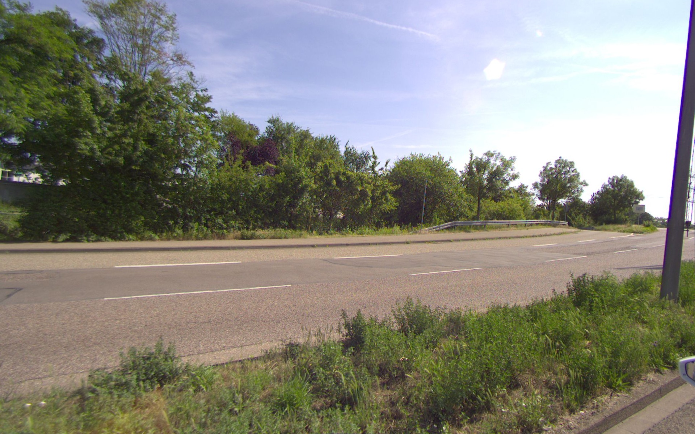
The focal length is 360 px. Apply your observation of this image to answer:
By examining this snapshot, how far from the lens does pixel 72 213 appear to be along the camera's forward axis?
13487 mm

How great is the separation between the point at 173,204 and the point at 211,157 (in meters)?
2.61

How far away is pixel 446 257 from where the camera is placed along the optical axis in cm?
1152

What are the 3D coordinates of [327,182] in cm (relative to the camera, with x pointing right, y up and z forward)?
(-128, 201, 2023)

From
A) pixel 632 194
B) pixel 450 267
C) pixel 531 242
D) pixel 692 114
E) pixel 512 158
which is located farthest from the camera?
pixel 632 194

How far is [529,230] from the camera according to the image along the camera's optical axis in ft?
90.9

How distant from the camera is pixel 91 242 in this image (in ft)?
39.7

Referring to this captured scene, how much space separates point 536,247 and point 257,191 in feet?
43.3

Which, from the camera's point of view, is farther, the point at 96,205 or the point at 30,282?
the point at 96,205

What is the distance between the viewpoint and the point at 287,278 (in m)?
7.38

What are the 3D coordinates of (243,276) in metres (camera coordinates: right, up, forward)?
(-2.20, -1.14, 7.36)

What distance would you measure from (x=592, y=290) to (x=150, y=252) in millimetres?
11306

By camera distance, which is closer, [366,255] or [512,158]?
[366,255]

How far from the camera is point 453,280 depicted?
7.62 metres

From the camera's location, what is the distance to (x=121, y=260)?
904cm

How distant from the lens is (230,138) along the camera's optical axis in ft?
101

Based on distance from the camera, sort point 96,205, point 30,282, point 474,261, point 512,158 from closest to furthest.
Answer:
point 30,282 < point 474,261 < point 96,205 < point 512,158

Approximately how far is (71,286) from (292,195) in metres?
13.4

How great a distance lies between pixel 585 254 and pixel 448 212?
2335cm

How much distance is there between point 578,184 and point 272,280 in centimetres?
4636

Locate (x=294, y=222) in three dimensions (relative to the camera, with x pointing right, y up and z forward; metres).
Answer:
(-3.00, -0.16, 19.02)

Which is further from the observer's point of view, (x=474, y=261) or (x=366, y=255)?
(x=366, y=255)

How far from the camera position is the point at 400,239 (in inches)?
710
